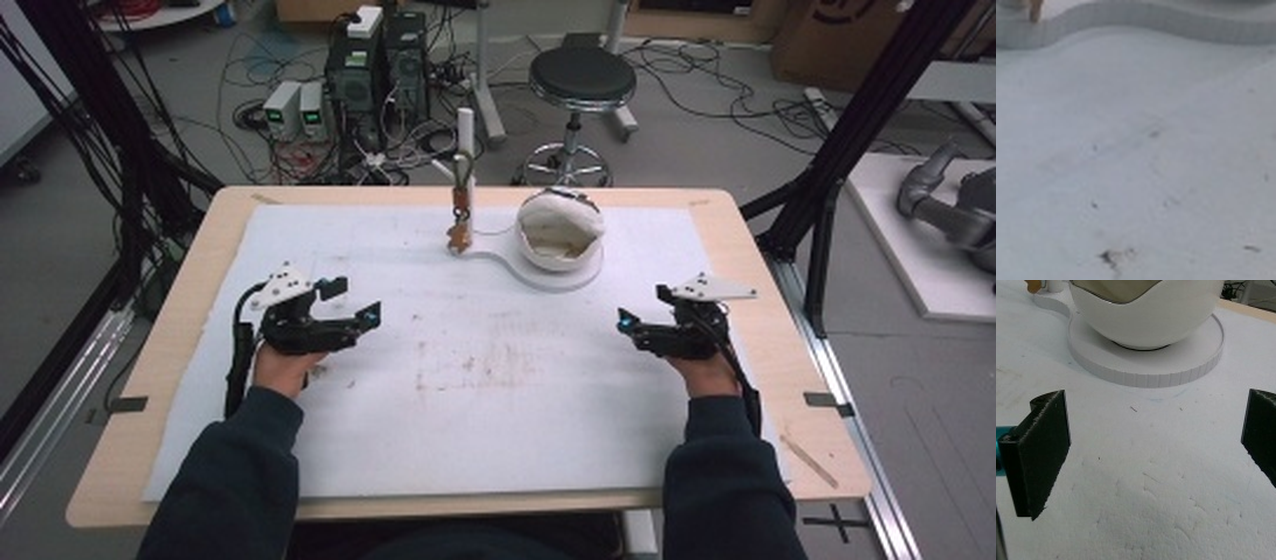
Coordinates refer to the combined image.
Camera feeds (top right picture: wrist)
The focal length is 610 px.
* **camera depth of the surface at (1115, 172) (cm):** 24.1
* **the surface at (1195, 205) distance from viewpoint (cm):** 23.6
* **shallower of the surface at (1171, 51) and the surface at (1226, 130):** surface at (1226, 130)
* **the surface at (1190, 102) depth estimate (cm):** 29.3
